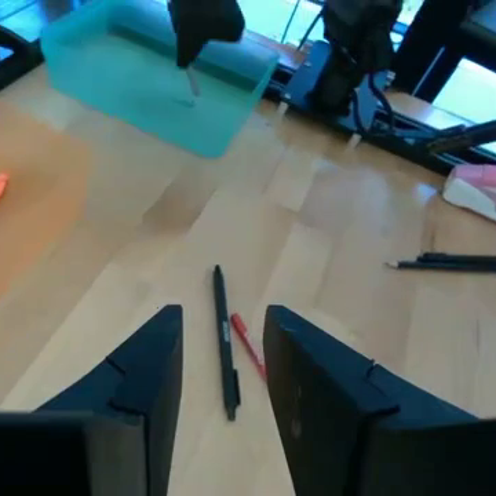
Is the red pen at column 240, row 328 still farther away than 0.1 m along the line the tool tip is pointing? (Y/N) -> Y
Is the black pen at column 228, row 372 still farther away than 0.1 m along the line the tool tip is pointing? (Y/N) -> Y
You're looking through the wrist camera. How would you move to aim straight at the black pen at column 228, row 372 (meters)? Tell me briefly. -> Roughly 0.02 m right and 0.16 m down.
The red pen at column 240, row 328, left or right of the fingertips, and how much (meters)? Tell me briefly. -> 0.04 m right.
